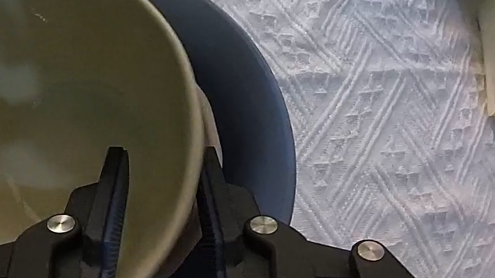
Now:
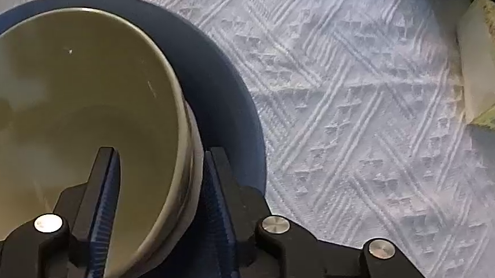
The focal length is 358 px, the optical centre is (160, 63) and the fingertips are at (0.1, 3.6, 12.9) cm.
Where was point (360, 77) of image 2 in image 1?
[382, 62]
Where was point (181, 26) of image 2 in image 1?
[192, 0]
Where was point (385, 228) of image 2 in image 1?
[406, 225]
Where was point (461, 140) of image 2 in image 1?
[483, 133]
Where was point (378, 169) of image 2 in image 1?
[400, 161]
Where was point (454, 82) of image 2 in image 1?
[475, 70]
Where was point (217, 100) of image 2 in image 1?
[234, 85]
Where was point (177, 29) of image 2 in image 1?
[188, 2]
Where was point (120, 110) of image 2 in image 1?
[124, 98]
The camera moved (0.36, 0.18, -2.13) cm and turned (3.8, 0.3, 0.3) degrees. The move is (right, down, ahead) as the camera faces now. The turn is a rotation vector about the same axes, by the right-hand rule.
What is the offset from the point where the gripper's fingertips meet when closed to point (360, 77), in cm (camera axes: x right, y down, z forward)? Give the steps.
Same point in image 1: (382, 62)
Lens distortion: too large to triangulate
Estimated depth ≈ 22.4 cm
Right of the camera ≈ 14.2 cm
Down from the camera ≈ 1.0 cm
From the fingertips = (right, down, depth) − fingertips = (14.2, 1.0, 22.4) − (0.1, 3.6, 12.9) = (14.1, -2.6, 9.5) cm
Would the fingertips close on that exact spot? no
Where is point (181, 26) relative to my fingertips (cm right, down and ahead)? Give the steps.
Same point in image 1: (192, 0)
Lens distortion: small
Corrected for the turn = (192, 0) rotated by (-3.8, -0.3, -0.3) degrees = (190, 24)
Parallax in x = 190 − 181 = 9 px, too small to triangulate
Estimated depth ≈ 16.2 cm
Right of the camera = (x − centre x) × depth ÷ focal length = (181 − 160) × 16.2 ÷ 358 = 1.0 cm
Down from the camera = (y − centre y) × depth ÷ focal length = (26 − 63) × 16.2 ÷ 358 = -1.7 cm
From the fingertips = (right, down, depth) − fingertips = (1.0, -1.7, 16.2) − (0.1, 3.6, 12.9) = (0.9, -5.3, 3.3) cm
Would the fingertips close on that exact spot? no
